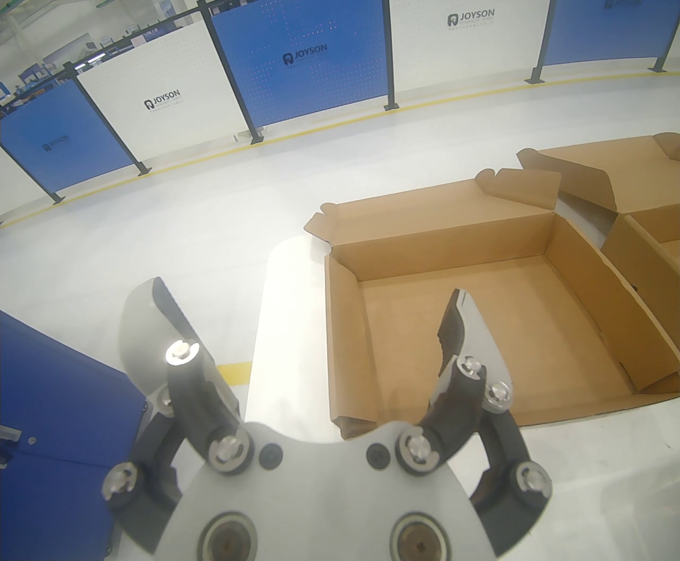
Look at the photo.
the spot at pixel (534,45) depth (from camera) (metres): 2.18
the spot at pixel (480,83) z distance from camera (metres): 2.53
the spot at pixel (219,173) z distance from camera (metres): 2.58
